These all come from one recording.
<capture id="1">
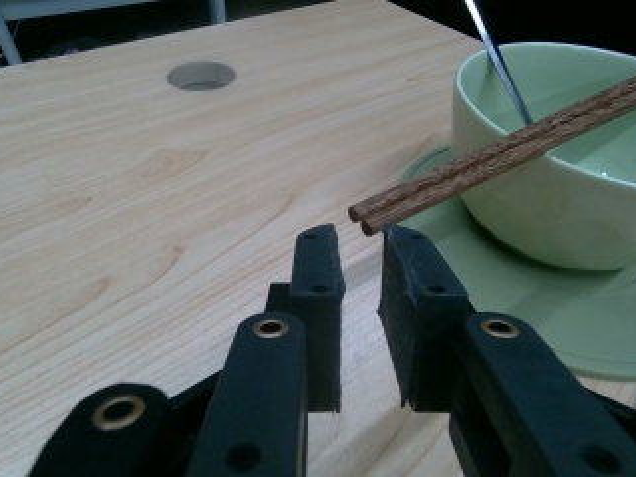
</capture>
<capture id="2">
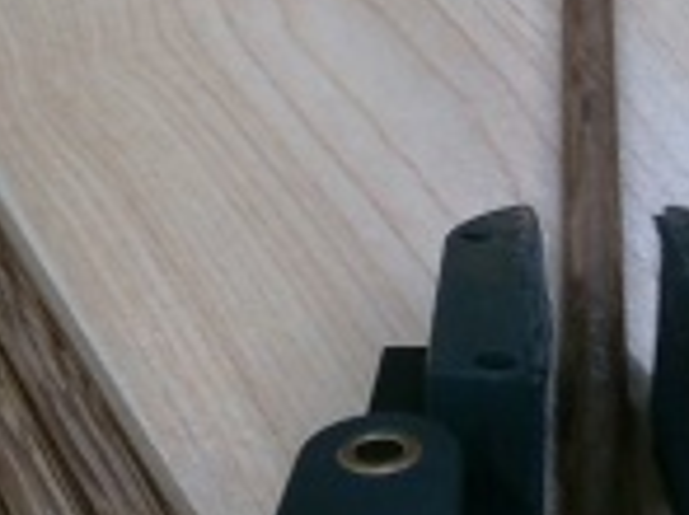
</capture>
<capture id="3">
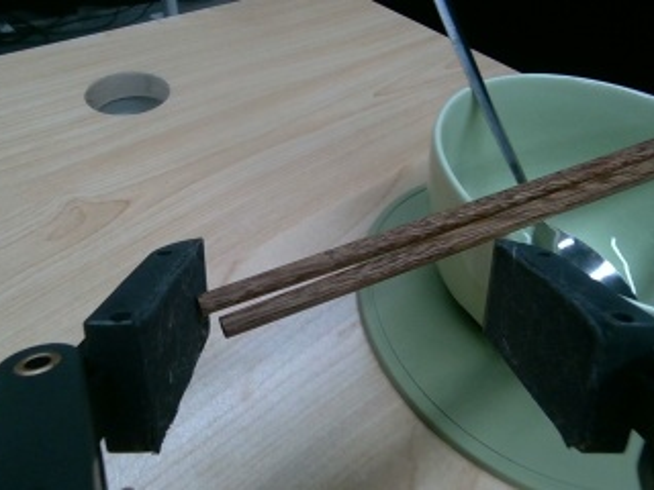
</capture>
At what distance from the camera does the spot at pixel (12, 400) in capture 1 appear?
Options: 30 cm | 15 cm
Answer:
15 cm
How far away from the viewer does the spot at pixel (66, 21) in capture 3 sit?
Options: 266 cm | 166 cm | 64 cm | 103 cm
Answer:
166 cm
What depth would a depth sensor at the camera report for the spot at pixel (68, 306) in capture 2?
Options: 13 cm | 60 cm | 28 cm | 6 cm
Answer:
13 cm
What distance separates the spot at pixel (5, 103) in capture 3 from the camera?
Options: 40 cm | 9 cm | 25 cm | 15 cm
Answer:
25 cm
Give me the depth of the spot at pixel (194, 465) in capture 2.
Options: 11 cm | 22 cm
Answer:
11 cm
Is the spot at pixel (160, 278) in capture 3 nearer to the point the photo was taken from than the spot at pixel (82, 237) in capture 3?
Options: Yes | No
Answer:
Yes
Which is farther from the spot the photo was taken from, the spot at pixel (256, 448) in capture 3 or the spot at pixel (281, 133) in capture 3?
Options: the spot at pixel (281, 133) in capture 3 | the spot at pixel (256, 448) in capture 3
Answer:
the spot at pixel (281, 133) in capture 3
